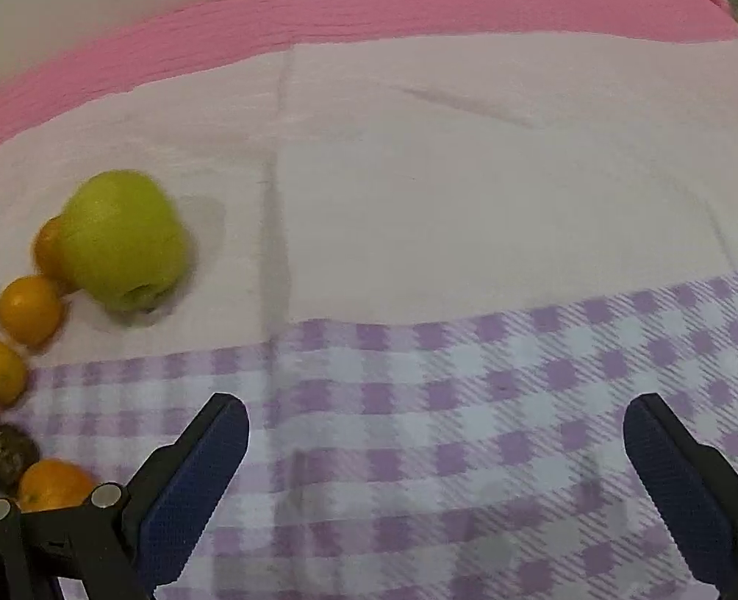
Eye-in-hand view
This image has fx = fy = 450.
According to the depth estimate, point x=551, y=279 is 197 mm from the camera.
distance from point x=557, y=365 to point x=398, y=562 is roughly 102 mm
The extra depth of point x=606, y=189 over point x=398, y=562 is 75 mm.
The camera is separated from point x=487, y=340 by 187 mm.
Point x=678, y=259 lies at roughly 193 mm from the camera.
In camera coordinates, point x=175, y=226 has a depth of 204 mm.
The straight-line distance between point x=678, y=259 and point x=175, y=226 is 254 mm.
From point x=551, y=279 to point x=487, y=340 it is 44 mm.
